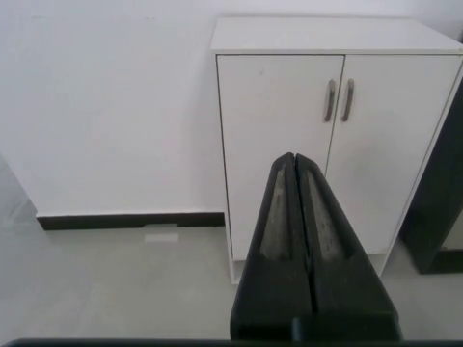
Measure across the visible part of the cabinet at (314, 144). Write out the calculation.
Physical size ~ 42.0 cm
Opposite edges: (223, 150), (435, 137)
Size in pixels = sqrt((435 - 223)**2 + (150 - 137)**2) = 212 px
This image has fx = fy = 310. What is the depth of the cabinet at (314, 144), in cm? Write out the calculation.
Depth = focal length * physical size / size in pixels = 310 * 42.0 / 212 = 61.4 cm
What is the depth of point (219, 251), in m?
0.964
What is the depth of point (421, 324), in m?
0.810
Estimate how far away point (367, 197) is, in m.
0.714
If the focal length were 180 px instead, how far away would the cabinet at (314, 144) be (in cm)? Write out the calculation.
Depth = focal length * physical size / size in pixels = 180 * 42.0 / 212 = 35.7 cm
